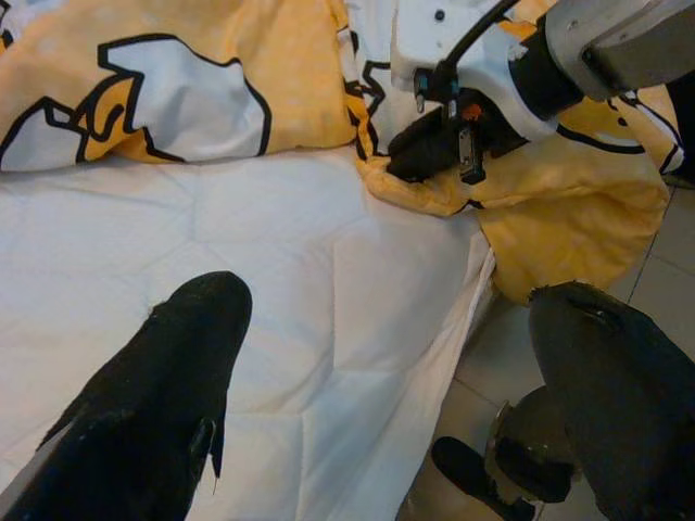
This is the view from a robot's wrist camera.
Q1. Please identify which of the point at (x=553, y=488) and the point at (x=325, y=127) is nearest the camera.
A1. the point at (x=325, y=127)

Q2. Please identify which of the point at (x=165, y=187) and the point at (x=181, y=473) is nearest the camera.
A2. the point at (x=181, y=473)

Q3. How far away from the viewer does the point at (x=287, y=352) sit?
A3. 265 mm

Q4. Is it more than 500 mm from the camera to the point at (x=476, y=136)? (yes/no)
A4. no

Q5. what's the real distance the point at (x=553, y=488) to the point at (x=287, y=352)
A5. 354 mm

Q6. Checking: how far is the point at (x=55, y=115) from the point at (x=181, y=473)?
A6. 296 mm

